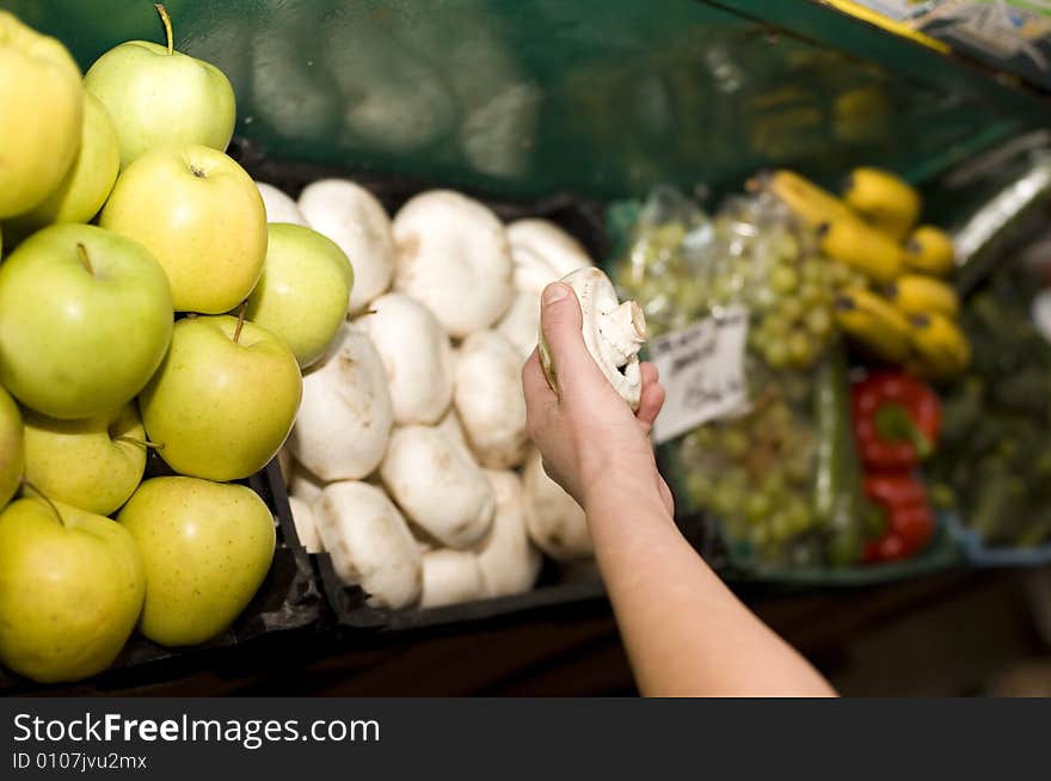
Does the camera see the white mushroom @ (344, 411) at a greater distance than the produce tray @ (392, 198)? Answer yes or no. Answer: no
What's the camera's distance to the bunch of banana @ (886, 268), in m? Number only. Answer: 1.089
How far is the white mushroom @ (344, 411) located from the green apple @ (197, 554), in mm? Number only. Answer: 128
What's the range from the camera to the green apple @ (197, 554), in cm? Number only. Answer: 65.5
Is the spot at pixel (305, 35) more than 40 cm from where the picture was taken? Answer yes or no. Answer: yes
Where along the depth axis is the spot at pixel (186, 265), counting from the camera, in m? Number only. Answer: 0.649
